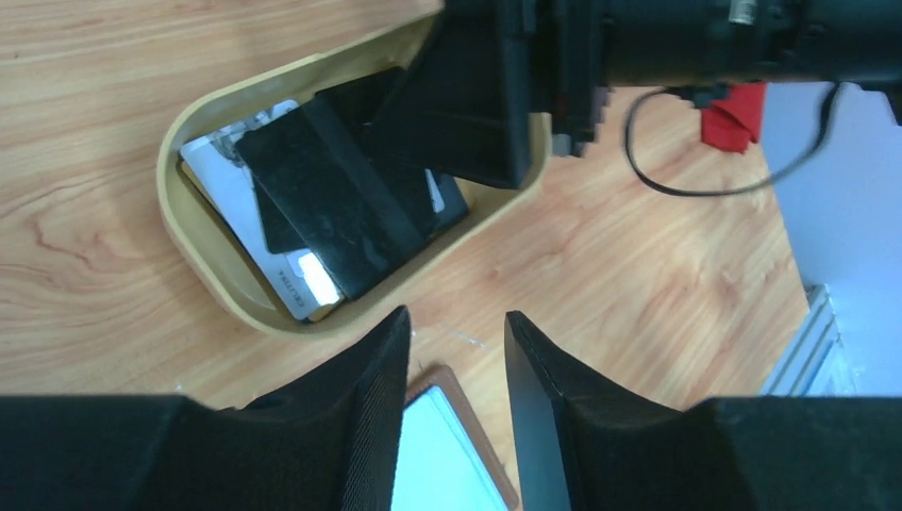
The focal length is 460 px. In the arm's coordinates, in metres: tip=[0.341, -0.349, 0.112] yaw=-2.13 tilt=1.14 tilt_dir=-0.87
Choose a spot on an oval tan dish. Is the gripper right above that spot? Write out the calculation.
Oval tan dish: at (201, 236)
Going straight down, the gripper lands at: (350, 323)
Gap right in the picture ≈ -0.070 m
Gap up in the picture ≈ 0.031 m
Picture right, in the arm's axes = (cos(yaw), sin(yaw)) = (cos(-2.13), sin(-2.13)) = (-0.531, -0.848)
Picture up, in the arm's axes = (-sin(yaw), cos(yaw)) = (0.848, -0.531)
Move = gap right × picture right + gap up × picture up = -0.070 × (-0.531, -0.848) + 0.031 × (0.848, -0.531) = (0.063, 0.043) m
Target = tip + move = (0.341, -0.349) + (0.063, 0.043) = (0.404, -0.306) m
Distance to move = √(0.063² + 0.043²) = 0.076 m
Lined up (within 0.02 m)? 0.076 ≥ 0.02, so no
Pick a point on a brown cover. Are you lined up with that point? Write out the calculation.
Brown cover: at (439, 377)
Going straight down, the gripper lands at: (350, 323)
Gap right in the picture ≈ 0.050 m
Gap up in the picture ≈ -0.028 m
Picture right, in the arm's axes = (cos(yaw), sin(yaw)) = (cos(-2.13), sin(-2.13)) = (-0.531, -0.848)
Picture up, in the arm's axes = (-sin(yaw), cos(yaw)) = (0.848, -0.531)
Move = gap right × picture right + gap up × picture up = 0.050 × (-0.531, -0.848) + (-0.028) × (0.848, -0.531) = (-0.050, -0.028) m
Target = tip + move = (0.341, -0.349) + (-0.050, -0.028) = (0.291, -0.377) m
Distance to move = √((-0.050)² + (-0.028)²) = 0.057 m
Lined up (within 0.02 m)? 0.057 ≥ 0.02, so no
